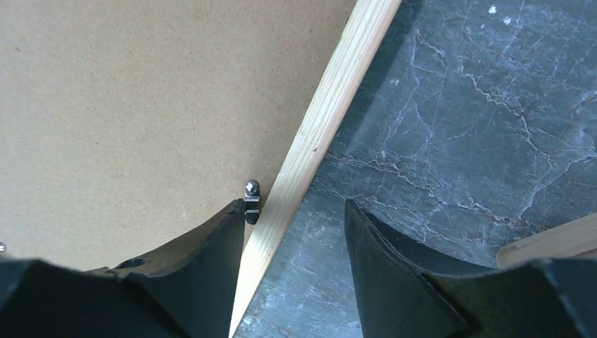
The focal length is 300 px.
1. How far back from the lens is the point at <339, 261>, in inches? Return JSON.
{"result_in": 7}
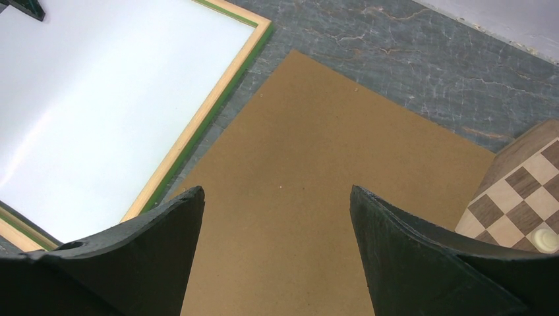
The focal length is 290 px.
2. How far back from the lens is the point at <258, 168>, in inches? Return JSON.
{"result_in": 15}
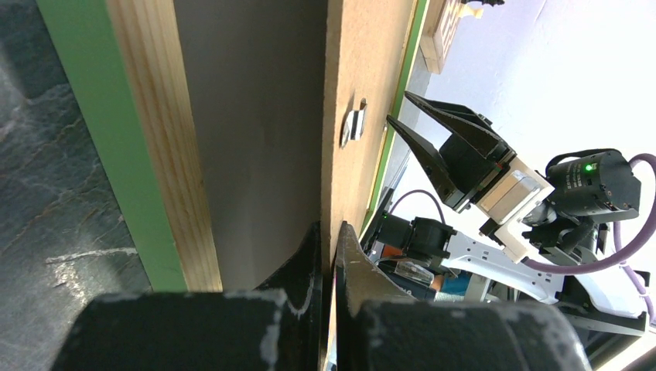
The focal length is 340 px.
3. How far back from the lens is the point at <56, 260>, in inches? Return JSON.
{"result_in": 3}
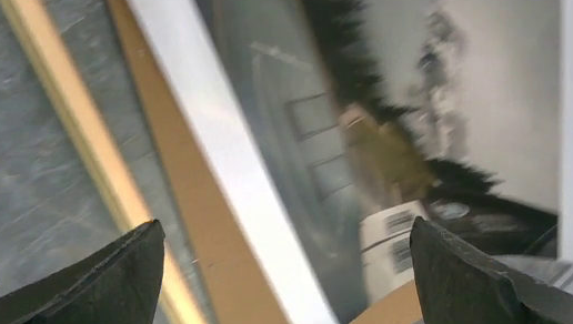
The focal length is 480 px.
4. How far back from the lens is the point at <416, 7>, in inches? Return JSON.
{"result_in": 13}
